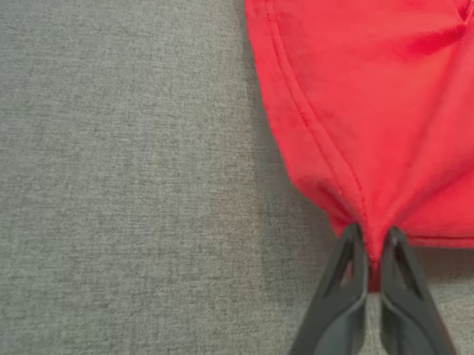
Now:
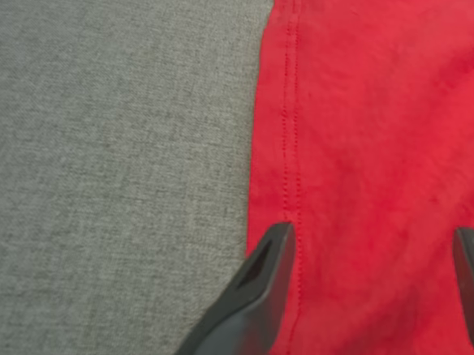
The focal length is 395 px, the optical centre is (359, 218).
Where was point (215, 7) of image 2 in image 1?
[181, 95]
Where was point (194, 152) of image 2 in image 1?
[196, 292]
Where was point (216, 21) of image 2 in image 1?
[186, 114]
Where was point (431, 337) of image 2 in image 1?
out of view
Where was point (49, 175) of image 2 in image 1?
out of view
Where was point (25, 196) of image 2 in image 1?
out of view
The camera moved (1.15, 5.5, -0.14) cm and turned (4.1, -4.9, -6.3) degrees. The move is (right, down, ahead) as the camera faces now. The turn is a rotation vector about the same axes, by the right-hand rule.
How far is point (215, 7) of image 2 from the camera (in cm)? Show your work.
Same point in image 1: (181, 95)
Lens distortion: small
Corrected for the turn = (181, 95) rotated by (-4.1, 4.9, 6.3) degrees = (235, 113)
Parallax in y = 113 − 7 = 106 px
Pixels from centre = 113 − 218 = -105 px
Depth = (focal length × move down − pixels from centre × move ahead) / parallax = (395 × 5.5 − (-105) × (-0.14)) / 106 = (2172.5 − 14.7) / 106 = 2157.8 / 106 = 20.4 cm
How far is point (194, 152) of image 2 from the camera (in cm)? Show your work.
Same point in image 1: (196, 292)
Lens distortion: small
Corrected for the turn = (196, 292) rotated by (-4.1, 4.9, 6.3) degrees = (224, 302)
Parallax in y = 302 − 152 = 150 px
Pixels from centre = 302 − 218 = 84 px
Depth = (focal length × move down − pixels from centre × move ahead) / parallax = (395 × 5.5 − 84 × (-0.14)) / 150 = (2172.5 − (-11.76)) / 150 = 2184.26 / 150 = 14.6 cm
